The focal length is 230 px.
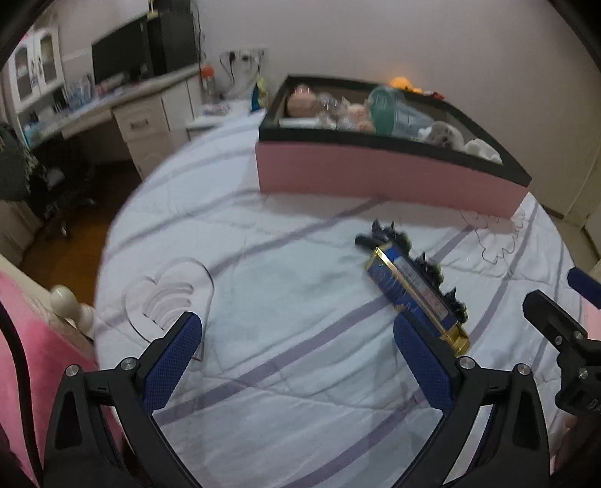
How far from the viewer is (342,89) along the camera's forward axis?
0.987 feet

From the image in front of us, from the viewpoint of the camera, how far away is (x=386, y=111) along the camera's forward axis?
233mm

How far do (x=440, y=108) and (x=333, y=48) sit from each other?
103.7 centimetres

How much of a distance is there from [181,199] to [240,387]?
0.151m

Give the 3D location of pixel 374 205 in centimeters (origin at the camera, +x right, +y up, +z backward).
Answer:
(5.9, 3.1, -18.0)

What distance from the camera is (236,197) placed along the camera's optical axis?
0.178 m

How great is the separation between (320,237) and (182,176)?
0.145 m

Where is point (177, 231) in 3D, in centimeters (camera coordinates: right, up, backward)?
(-8.9, 0.9, -15.4)

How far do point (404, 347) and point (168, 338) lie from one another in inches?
4.08

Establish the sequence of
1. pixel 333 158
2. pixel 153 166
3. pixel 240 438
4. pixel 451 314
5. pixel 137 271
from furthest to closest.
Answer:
pixel 153 166 > pixel 333 158 > pixel 137 271 > pixel 451 314 > pixel 240 438

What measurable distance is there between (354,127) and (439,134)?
9.8 cm

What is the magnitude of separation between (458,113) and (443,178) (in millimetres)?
225

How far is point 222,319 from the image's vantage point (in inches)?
4.54

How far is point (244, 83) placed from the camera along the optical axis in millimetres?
1093

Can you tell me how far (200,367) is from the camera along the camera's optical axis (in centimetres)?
9.7

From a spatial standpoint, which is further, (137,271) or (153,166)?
(153,166)

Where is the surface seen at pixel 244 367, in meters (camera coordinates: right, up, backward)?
(-0.027, -0.060, -0.100)

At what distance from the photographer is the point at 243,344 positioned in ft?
0.352

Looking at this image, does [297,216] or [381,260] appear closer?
[381,260]

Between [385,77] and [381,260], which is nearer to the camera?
[381,260]

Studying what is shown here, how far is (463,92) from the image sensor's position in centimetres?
96.7

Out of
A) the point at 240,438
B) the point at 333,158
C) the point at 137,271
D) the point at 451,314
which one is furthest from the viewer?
the point at 333,158

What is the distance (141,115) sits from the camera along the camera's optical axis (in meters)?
0.737
